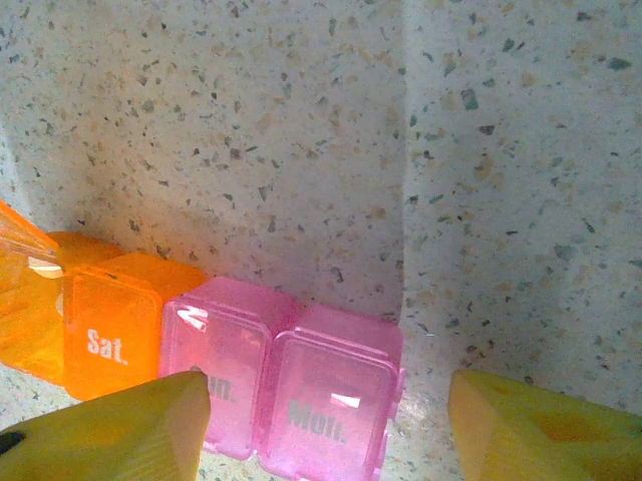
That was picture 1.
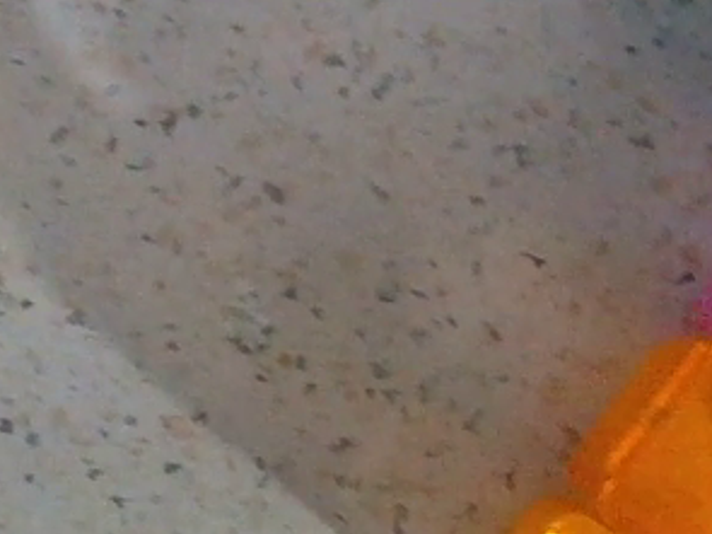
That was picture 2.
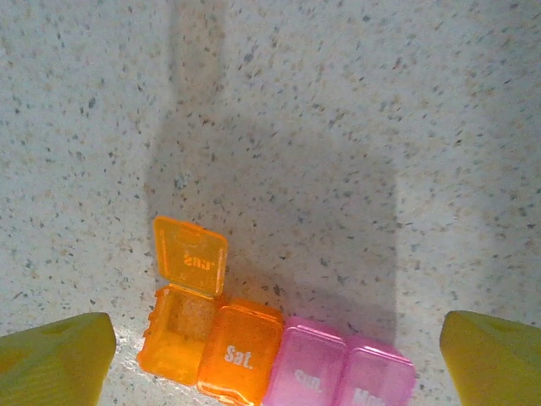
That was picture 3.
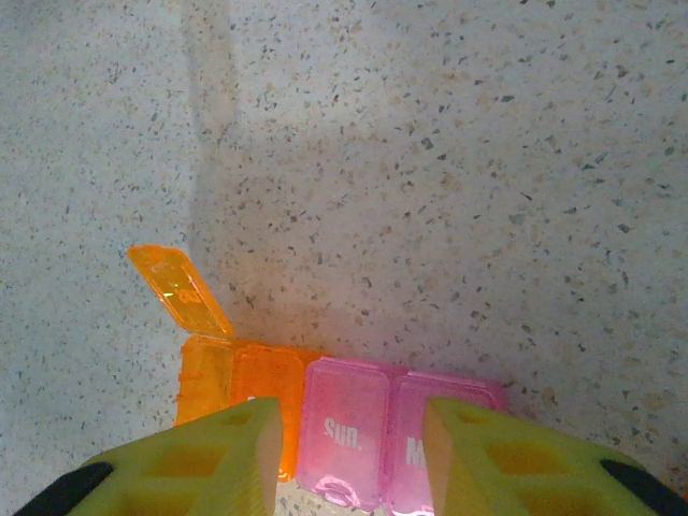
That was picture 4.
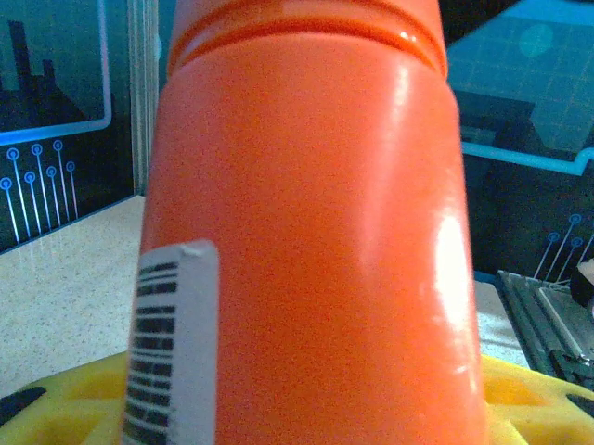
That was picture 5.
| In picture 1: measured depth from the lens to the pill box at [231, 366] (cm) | 9.0 |
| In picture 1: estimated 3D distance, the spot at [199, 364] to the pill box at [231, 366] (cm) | 0.9 |
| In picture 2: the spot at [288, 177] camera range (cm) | 14.1 |
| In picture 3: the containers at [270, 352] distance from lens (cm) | 13.8 |
